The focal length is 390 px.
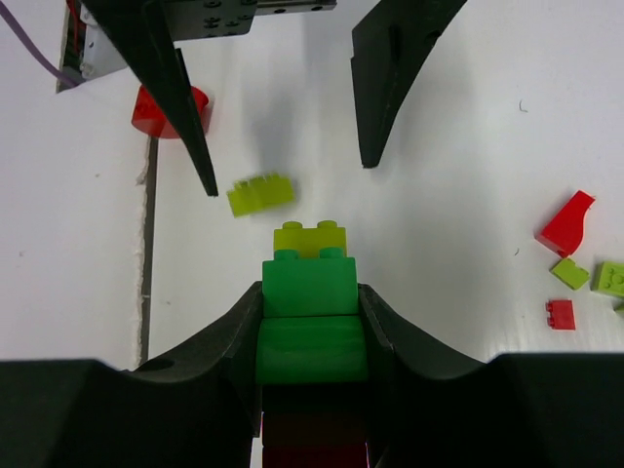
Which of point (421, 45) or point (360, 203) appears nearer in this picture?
point (421, 45)

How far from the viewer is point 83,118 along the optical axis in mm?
380

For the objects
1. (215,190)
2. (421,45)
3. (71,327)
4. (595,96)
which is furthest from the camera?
(71,327)

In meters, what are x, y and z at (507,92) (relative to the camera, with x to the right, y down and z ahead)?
(0.121, -0.094, 0.245)

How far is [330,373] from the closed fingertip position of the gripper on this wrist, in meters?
0.04

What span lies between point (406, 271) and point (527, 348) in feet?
0.26

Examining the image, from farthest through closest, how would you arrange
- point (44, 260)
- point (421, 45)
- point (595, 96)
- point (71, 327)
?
point (44, 260) → point (71, 327) → point (595, 96) → point (421, 45)

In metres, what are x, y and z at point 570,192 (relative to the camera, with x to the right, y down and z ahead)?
(0.146, -0.027, 0.221)

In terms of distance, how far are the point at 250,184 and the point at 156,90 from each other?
0.12m

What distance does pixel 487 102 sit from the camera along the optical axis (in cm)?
24.8

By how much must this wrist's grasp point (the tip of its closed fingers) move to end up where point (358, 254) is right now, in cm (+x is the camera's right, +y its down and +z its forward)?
(2.9, -1.1, 10.9)

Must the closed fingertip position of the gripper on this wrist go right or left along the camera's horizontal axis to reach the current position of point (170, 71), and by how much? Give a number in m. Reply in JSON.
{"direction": "left", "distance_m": 0.053}

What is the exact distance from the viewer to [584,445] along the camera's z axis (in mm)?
30

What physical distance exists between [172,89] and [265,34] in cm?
21.1

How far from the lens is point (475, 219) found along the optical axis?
0.774 ft

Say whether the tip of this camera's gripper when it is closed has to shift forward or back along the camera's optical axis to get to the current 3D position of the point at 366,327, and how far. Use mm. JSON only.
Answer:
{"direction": "back", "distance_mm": 35}

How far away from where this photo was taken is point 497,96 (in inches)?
9.70

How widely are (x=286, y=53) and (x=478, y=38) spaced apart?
147 mm

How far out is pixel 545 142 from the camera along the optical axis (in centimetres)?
23.1

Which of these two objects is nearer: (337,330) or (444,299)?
(337,330)

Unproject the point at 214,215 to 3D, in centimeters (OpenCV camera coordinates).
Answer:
(-8.4, -1.8, 30.6)

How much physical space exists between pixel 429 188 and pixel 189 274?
0.19 metres

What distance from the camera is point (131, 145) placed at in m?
0.35

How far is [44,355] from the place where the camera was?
0.33m

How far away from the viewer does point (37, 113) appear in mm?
409

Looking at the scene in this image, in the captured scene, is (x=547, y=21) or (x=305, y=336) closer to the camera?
(x=305, y=336)

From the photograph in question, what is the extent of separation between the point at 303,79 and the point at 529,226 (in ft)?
0.65
